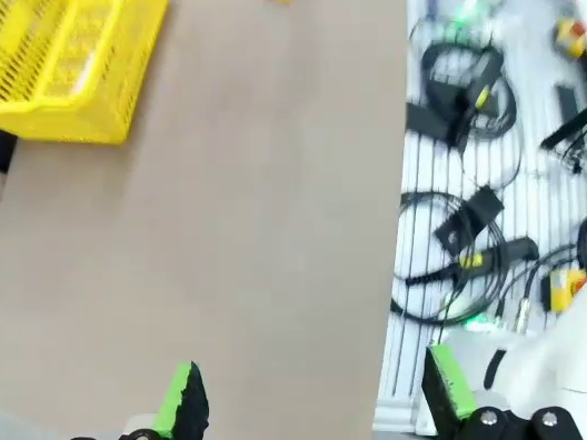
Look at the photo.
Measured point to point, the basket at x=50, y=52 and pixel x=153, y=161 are 293 mm apart.
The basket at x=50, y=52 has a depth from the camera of 547 mm.
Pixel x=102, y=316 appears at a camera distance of 485 mm.
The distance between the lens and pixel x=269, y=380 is 477 mm.
